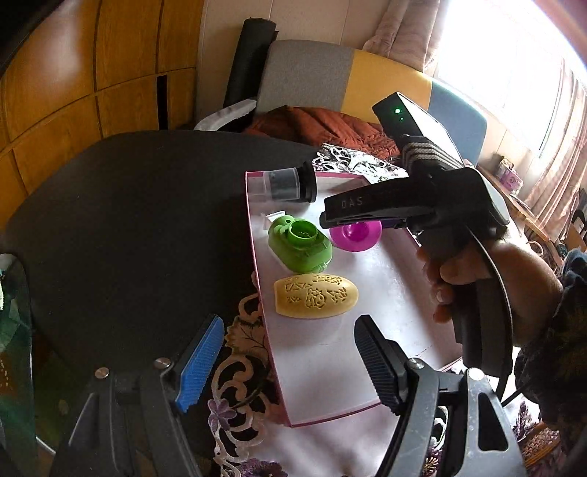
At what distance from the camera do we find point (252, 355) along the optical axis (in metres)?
0.165

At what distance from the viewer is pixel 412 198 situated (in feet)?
0.373

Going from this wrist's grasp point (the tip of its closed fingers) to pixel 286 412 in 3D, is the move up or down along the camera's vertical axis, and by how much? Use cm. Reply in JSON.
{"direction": "down", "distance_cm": 6.1}

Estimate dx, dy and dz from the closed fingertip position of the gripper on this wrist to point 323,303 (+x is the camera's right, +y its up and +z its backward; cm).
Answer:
(2.7, -0.3, -4.4)

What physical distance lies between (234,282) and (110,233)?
0.626ft

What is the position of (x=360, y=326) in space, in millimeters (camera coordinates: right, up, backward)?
(36, -35, -104)

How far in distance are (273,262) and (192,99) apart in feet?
4.405

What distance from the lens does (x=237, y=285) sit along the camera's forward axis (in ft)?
0.685

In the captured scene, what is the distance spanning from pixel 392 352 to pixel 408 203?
0.084 meters

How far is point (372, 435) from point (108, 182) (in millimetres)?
512

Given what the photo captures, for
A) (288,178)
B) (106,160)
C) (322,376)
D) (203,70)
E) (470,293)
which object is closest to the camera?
(470,293)

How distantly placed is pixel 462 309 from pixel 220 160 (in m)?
0.408

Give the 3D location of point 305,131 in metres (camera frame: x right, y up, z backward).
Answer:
(0.054, 0.397, -0.642)

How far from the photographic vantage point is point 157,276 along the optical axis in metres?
0.201

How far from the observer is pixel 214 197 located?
0.963 ft

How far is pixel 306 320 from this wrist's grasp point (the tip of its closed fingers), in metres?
0.065

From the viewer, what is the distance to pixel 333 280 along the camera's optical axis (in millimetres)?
189

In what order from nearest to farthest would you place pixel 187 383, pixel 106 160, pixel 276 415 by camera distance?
pixel 187 383, pixel 276 415, pixel 106 160

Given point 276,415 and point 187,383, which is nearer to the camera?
point 187,383

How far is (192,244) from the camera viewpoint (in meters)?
0.235

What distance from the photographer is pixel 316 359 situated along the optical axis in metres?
0.167

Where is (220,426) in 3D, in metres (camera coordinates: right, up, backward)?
(-0.049, -0.123, -0.124)

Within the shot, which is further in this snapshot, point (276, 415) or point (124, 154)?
point (124, 154)

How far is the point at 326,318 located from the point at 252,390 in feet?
0.291

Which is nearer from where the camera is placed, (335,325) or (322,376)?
(322,376)

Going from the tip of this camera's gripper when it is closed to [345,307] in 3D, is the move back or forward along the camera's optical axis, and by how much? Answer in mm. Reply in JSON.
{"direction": "forward", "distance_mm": 49}

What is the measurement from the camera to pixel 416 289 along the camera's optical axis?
0.228 meters
